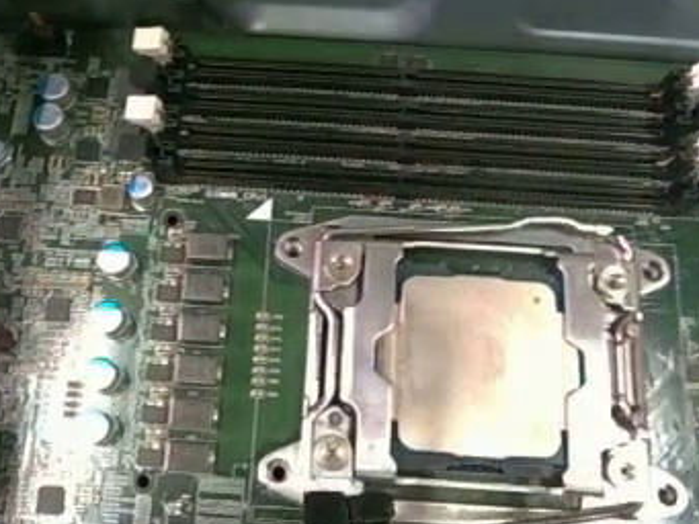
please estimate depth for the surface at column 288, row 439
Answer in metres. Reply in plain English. Depth: 0.200 meters.
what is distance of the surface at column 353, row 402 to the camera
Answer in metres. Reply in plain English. Somewhere near 0.198 meters.
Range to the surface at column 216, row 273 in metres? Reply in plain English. I'd say 0.208 meters.
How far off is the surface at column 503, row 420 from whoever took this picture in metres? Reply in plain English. Maybe 0.198 meters.
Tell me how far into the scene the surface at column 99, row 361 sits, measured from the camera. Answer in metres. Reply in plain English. About 0.193 meters from the camera.
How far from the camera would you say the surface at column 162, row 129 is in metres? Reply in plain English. Looks like 0.206 meters.
